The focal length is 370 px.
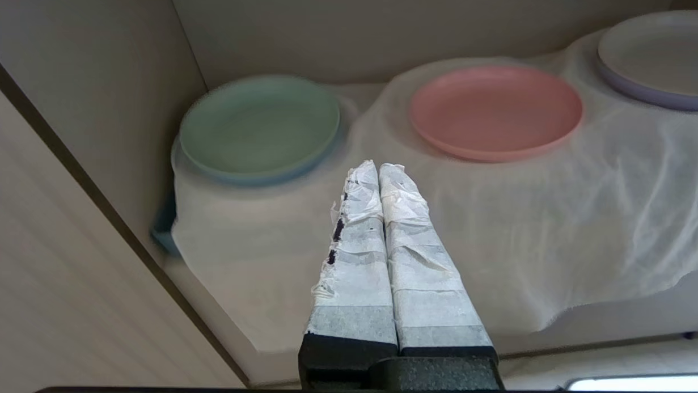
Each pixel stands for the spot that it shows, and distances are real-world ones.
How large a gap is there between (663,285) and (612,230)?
0.136 metres

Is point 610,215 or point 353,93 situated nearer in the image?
point 610,215

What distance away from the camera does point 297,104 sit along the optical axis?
51.2 cm

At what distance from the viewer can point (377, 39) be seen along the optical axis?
1.981 ft

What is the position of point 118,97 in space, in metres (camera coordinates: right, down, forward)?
(-0.249, -0.107, 0.389)

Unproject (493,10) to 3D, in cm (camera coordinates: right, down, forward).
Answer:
(22.6, -29.4, 57.8)

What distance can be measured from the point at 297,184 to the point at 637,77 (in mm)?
422

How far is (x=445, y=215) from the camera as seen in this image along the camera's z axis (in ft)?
1.333

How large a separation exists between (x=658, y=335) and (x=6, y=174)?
0.960 meters

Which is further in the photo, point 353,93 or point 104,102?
point 353,93

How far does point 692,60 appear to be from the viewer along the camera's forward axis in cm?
44.9

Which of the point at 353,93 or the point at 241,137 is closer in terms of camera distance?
the point at 241,137

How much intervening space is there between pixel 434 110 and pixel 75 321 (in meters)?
0.541

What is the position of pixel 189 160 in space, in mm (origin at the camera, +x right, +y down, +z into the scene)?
(-191, -43, 434)

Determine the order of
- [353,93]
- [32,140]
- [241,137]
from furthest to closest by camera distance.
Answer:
1. [353,93]
2. [241,137]
3. [32,140]

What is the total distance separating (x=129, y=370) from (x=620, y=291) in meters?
0.720

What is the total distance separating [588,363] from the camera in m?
0.686

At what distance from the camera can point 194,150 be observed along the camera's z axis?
430 millimetres

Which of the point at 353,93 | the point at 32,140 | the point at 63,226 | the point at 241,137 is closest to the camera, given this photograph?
the point at 32,140

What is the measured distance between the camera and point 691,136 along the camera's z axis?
39.4 centimetres

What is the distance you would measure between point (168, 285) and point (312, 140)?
9.75 inches

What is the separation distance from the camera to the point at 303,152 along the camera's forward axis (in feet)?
1.445

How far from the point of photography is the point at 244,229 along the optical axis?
40.3 cm
